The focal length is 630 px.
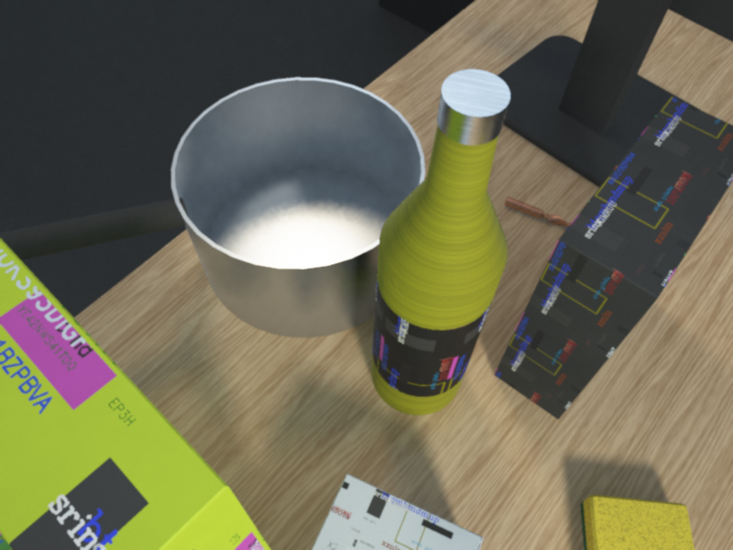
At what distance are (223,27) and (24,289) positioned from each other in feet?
6.05

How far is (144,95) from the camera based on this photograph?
173.4 centimetres

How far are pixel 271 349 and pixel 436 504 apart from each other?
0.18m

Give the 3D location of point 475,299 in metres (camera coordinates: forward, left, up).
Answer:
(0.357, -0.062, -0.014)

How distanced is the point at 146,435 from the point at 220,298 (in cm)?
34.5

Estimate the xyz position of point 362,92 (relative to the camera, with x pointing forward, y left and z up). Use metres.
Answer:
(0.542, 0.004, 0.158)

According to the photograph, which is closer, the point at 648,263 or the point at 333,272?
the point at 648,263

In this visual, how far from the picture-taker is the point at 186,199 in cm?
52.0

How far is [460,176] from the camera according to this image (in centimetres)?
29.7

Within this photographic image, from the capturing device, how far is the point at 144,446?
0.689ft

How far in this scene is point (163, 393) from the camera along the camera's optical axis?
0.51 m

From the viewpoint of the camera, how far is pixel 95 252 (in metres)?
1.45

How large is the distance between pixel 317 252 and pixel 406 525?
269 millimetres

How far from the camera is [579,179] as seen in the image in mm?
645

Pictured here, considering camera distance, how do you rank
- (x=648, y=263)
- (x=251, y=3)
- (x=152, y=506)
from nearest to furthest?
(x=152, y=506) → (x=648, y=263) → (x=251, y=3)

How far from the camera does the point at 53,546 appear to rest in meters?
0.19

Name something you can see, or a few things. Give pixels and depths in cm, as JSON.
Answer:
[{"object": "bottle", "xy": [442, 254], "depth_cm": 33.3}, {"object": "monitor", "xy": [598, 82], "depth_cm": 62.7}, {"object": "box", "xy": [618, 255], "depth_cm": 35.5}]
